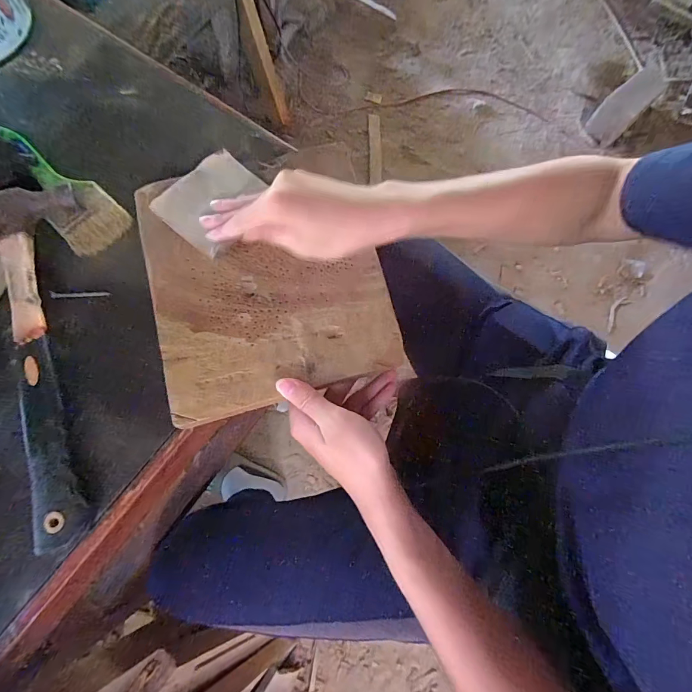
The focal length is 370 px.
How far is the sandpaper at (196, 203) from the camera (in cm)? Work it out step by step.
Edges: (239, 162), (177, 234)
Physical size ≈ 9.7 cm
Size in pixels = sqrt((239 - 177)^2 + (234 - 162)^2) = 95 px
Depth = focal length * physical size / size in pixels = 370 * 9.7 / 95 = 37.8 cm
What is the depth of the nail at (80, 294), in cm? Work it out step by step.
Edges: (50, 296), (111, 294)
Physical size ≈ 6.0 cm
Size in pixels = sqrt((111 - 50)^2 + (296 - 294)^2) = 61 px
Depth = focal length * physical size / size in pixels = 370 * 6.0 / 61 = 36.4 cm
